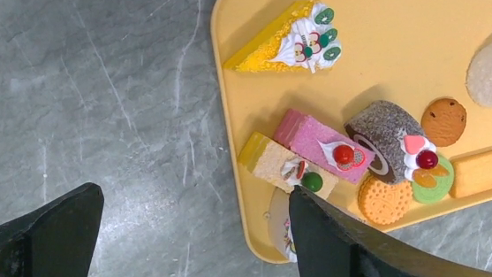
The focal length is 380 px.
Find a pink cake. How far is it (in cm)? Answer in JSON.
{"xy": [305, 135], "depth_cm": 26.3}
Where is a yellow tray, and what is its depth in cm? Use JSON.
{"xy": [424, 2], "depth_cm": 29.6}
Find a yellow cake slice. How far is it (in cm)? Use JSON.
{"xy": [297, 46], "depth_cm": 24.1}
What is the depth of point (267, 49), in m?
0.245
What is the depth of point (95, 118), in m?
0.264
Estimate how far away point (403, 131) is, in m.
0.270
